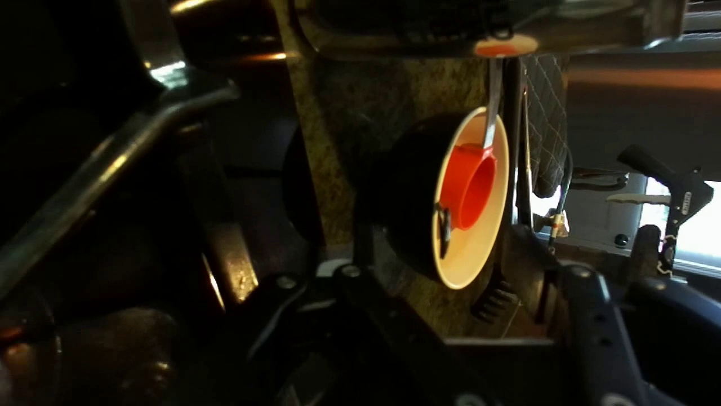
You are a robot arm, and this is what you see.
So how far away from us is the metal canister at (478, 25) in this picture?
Estimated at 15.2 cm.

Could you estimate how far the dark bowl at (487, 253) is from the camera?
I'd estimate 28.9 cm.

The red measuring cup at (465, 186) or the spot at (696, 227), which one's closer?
The red measuring cup at (465, 186) is closest.

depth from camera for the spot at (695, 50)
The spot at (695, 50) sits about 129.1 cm away.

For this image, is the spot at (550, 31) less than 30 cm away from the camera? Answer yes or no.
yes

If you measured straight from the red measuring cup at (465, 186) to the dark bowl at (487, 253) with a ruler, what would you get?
Roughly 6.6 cm in a straight line.

